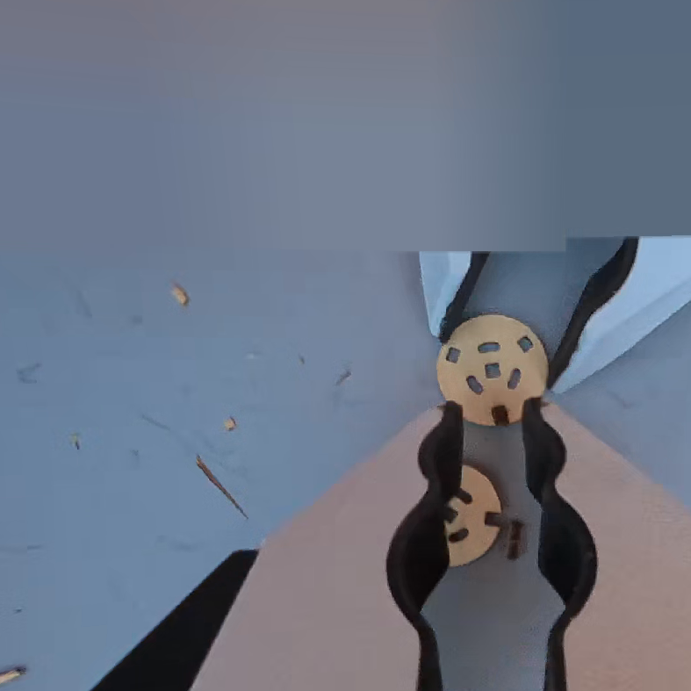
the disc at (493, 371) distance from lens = 0.165 m
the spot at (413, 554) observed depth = 0.096 m
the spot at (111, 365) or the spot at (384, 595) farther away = the spot at (111, 365)
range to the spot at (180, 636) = 0.084 m
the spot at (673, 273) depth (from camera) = 0.125 m
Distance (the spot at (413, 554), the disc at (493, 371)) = 0.077 m
